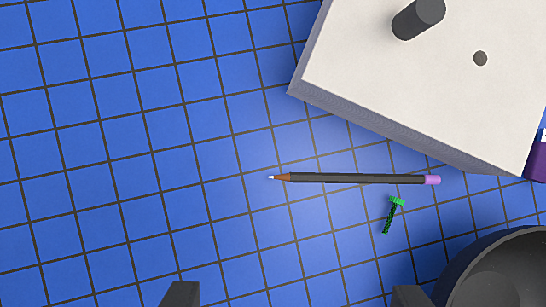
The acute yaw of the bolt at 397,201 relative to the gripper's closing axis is 69°.
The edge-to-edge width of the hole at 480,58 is 0.010 metres.
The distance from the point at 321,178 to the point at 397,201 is 0.062 metres.
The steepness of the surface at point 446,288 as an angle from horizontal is 81°.
